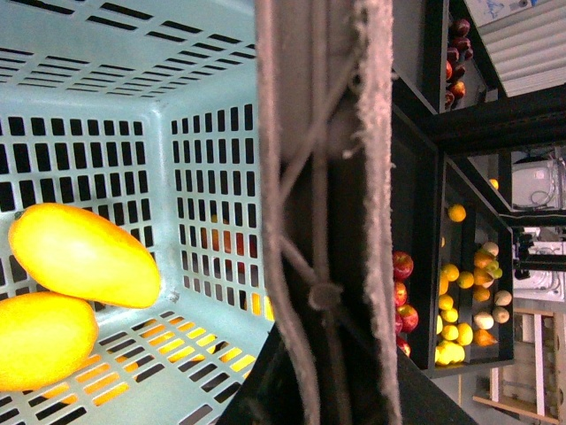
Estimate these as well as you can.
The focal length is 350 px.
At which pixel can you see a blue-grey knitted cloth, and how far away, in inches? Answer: There isn't a blue-grey knitted cloth in this view.
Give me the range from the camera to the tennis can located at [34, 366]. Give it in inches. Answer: I can't tell, because I don't see any tennis can.
Where in the image can you see any basket? Answer: [164, 204]
